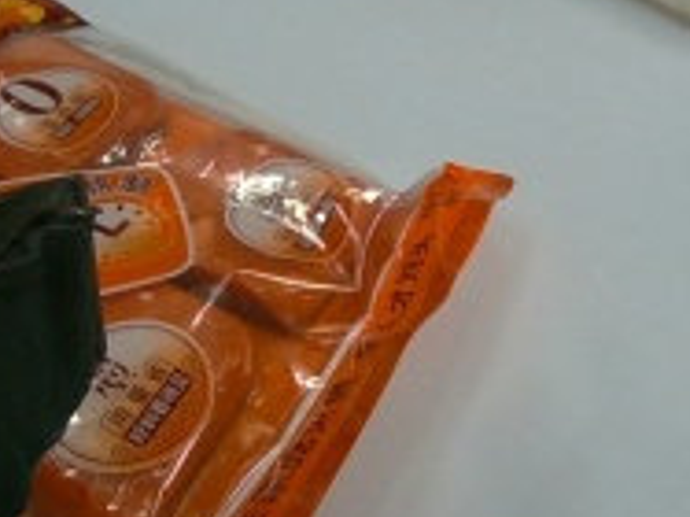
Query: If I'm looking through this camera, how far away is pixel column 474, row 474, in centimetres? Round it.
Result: 20 centimetres
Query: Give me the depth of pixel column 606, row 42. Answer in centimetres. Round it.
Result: 35 centimetres
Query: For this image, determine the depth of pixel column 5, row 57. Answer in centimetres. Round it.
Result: 25 centimetres
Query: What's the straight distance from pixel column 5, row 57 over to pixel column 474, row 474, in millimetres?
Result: 185 millimetres
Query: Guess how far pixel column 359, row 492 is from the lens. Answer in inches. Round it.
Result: 7 inches
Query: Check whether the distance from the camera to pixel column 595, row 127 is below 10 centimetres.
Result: No
